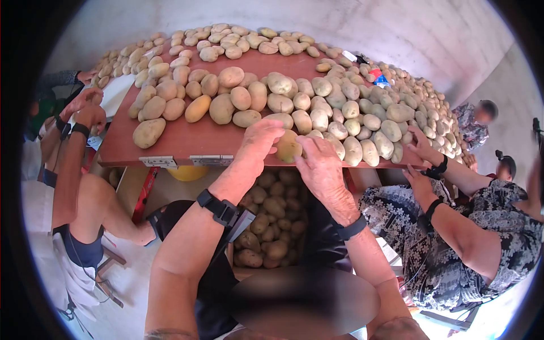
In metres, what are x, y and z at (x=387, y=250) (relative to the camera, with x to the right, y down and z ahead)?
(0.588, 0.439, 0.828)

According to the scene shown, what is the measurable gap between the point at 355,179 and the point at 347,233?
540 mm

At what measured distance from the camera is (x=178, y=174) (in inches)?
22.14

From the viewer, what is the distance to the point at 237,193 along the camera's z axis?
0.249 meters

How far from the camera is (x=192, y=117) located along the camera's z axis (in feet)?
1.175

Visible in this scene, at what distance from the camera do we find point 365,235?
0.912 ft

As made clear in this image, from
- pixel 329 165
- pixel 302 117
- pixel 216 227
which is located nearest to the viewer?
pixel 216 227

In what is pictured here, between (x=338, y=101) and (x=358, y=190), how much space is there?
0.444 meters

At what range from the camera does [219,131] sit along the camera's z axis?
1.279 ft

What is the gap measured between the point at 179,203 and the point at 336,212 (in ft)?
0.953

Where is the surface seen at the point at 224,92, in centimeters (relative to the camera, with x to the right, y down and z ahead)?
(-16.7, -22.1, 40.3)

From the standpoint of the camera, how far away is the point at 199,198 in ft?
0.741

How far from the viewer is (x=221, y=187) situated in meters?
0.235

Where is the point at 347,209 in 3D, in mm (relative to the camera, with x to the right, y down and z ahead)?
(104, 58, 286)

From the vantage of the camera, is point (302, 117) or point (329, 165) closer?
point (329, 165)

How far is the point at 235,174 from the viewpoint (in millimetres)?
241

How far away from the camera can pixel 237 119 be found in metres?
0.395

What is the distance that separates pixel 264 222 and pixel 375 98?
570 millimetres

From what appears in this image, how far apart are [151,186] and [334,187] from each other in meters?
0.781

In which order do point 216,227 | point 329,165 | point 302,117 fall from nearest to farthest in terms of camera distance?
point 216,227
point 329,165
point 302,117

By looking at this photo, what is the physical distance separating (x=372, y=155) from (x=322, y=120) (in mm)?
172
